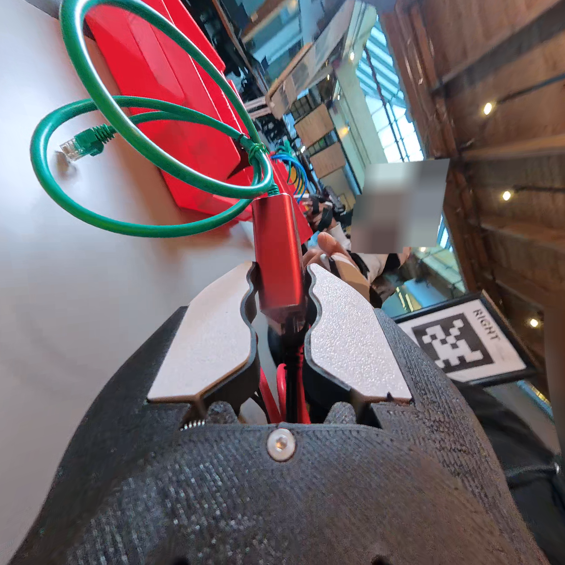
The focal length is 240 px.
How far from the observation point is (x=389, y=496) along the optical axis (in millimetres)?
43

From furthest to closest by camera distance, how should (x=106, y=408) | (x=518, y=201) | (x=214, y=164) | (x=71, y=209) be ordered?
(x=518, y=201) > (x=214, y=164) > (x=71, y=209) > (x=106, y=408)

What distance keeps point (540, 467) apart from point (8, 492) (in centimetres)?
44.7

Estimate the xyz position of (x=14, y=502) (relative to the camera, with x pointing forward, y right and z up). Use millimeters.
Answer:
(100, -113, -93)

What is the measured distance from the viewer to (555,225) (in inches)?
126.12

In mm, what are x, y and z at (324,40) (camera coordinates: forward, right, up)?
(913, 160, 933)

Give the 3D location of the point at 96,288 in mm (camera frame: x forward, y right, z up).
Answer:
(167, -131, -4)

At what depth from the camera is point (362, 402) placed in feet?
0.205

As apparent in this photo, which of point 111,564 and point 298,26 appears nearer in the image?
point 111,564

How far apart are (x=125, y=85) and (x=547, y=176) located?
463.8cm

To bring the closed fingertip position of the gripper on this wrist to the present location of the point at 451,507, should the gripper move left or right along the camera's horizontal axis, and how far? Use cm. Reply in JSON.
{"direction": "right", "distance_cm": 3.0}

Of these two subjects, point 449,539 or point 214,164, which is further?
point 214,164

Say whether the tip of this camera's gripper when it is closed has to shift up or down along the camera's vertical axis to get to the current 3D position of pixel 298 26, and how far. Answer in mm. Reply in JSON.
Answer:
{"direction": "up", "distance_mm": 4799}

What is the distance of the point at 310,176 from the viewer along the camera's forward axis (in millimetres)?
3263

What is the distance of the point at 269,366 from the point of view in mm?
336

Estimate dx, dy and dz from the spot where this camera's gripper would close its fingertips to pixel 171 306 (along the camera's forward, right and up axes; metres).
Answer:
(0.078, -0.104, -0.031)

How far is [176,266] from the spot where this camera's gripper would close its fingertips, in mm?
154

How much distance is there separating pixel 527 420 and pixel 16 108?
19.376 feet

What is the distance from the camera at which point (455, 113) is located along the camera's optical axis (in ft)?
13.175

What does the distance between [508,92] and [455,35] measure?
1.192 meters

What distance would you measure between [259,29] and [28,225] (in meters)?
5.823

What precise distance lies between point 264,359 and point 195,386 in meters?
0.275

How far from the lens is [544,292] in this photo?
3823 mm

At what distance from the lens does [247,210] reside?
37.7cm

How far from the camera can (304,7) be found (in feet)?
13.824

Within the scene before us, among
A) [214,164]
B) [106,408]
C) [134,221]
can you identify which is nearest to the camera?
[106,408]

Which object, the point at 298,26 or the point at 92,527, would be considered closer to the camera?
the point at 92,527
